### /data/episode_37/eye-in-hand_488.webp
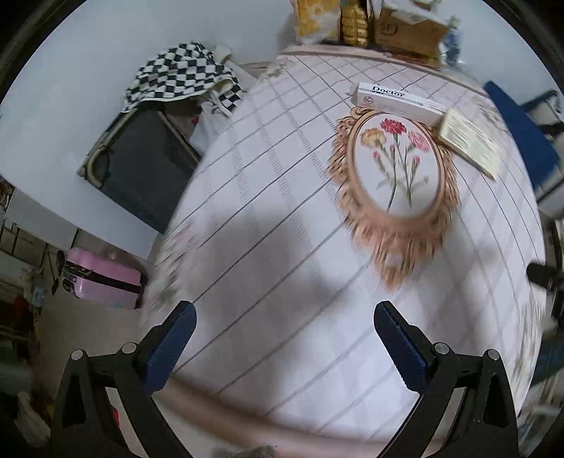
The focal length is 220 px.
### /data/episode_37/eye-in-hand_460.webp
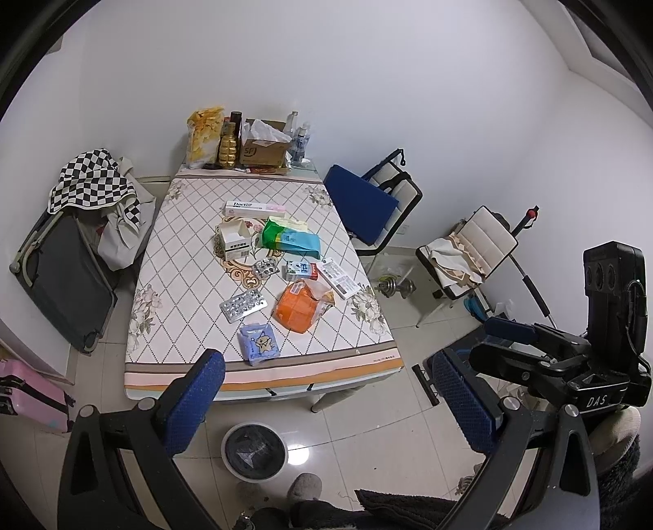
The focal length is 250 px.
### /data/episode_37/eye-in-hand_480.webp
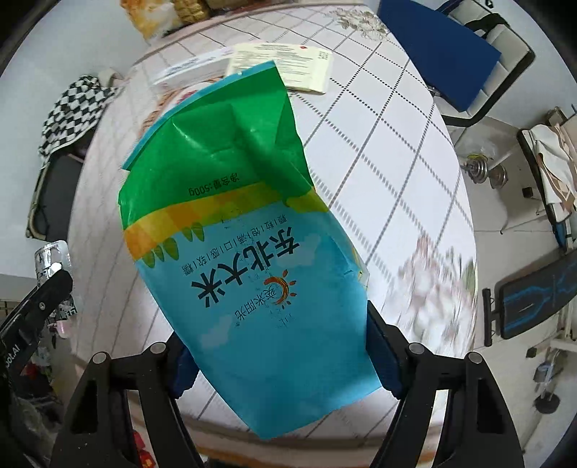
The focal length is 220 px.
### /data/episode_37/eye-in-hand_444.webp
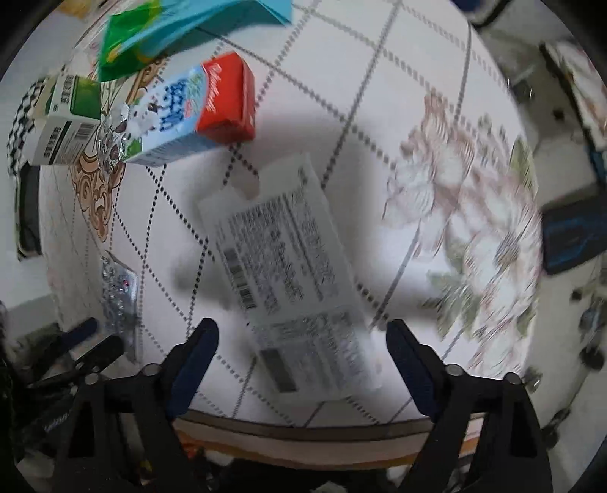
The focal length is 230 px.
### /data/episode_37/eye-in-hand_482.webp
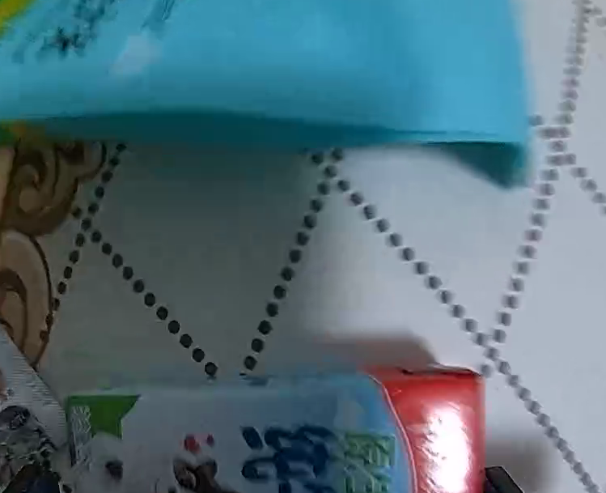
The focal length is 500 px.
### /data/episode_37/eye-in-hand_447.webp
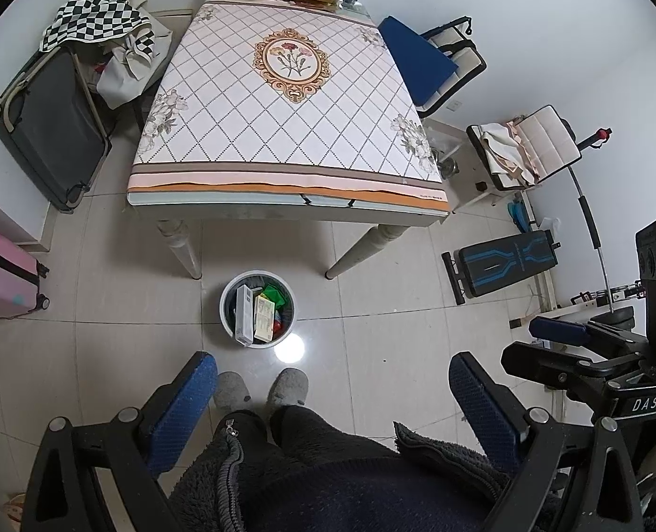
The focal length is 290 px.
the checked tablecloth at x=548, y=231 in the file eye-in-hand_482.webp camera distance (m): 0.11
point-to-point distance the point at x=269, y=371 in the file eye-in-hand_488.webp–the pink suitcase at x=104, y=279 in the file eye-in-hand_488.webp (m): 0.97
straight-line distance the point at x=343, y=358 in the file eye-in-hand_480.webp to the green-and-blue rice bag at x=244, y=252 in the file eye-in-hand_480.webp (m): 0.06
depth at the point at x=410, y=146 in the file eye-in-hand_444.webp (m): 0.09
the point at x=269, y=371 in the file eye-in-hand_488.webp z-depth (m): 0.20
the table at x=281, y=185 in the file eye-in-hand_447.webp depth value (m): 0.51
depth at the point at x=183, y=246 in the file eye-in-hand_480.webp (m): 0.07
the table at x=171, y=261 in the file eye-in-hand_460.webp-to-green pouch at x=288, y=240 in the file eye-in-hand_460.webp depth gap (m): 0.14
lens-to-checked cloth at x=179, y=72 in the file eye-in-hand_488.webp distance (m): 0.61
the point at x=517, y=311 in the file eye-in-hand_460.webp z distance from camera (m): 1.71
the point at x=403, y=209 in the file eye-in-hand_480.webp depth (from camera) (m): 0.18
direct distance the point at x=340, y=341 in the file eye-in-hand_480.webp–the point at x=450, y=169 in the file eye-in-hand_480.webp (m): 0.21
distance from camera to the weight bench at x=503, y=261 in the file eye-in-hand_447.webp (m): 1.51
